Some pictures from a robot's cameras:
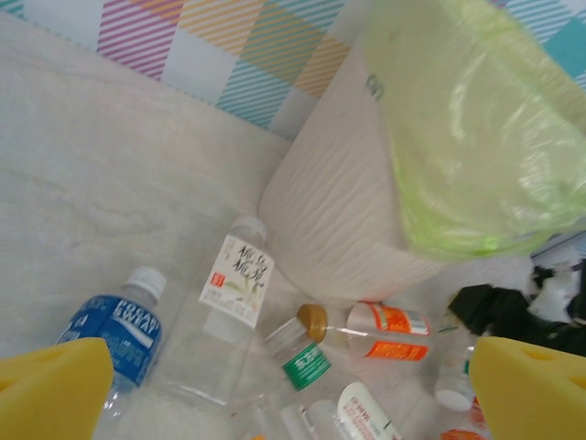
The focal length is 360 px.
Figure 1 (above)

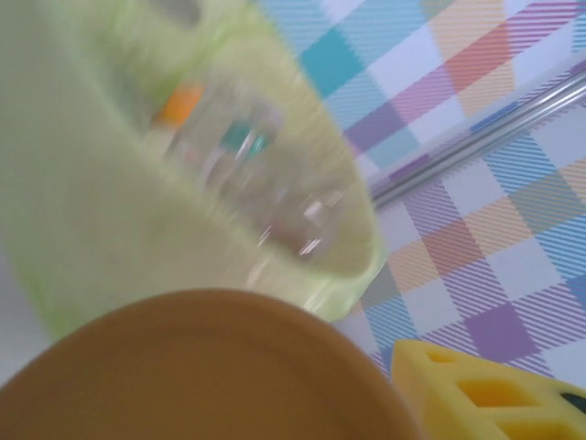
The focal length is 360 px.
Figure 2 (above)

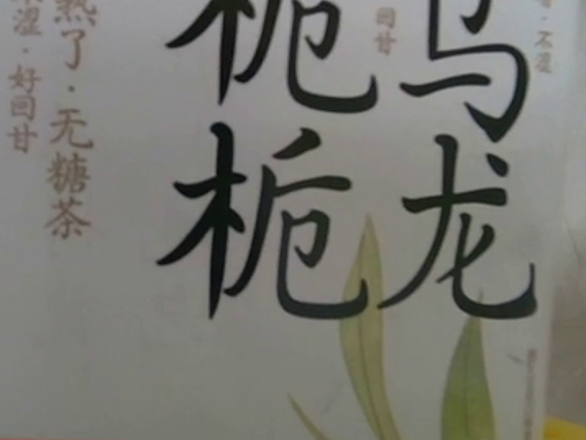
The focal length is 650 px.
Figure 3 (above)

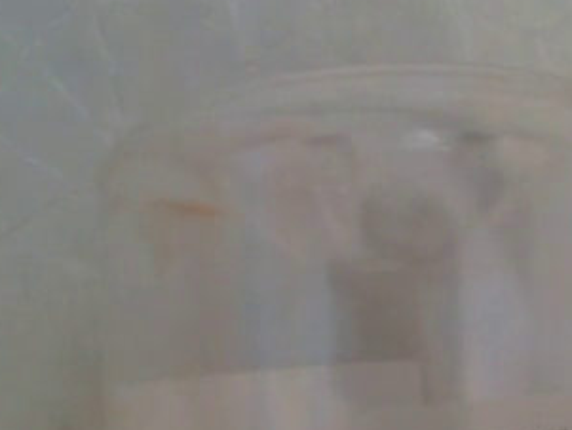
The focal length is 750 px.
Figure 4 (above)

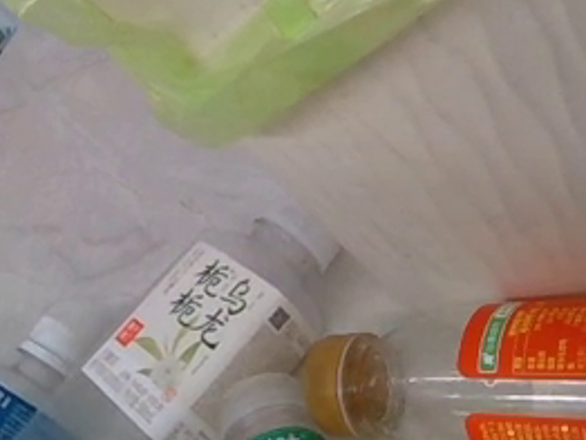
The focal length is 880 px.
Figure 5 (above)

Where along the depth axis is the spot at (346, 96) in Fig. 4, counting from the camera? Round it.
4in
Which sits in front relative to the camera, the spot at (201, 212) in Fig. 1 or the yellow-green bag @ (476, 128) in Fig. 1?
the yellow-green bag @ (476, 128) in Fig. 1
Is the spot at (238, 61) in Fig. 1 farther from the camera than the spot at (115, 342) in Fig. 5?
yes
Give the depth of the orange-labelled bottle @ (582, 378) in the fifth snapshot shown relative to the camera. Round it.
11in
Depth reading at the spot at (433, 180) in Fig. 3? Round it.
2in
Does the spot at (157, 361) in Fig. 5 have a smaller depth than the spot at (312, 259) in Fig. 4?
no
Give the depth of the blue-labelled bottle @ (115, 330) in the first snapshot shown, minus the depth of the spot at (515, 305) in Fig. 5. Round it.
-3in
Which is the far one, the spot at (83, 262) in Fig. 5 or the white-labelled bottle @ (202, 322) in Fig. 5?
the spot at (83, 262) in Fig. 5
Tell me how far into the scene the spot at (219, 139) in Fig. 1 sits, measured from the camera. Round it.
20in
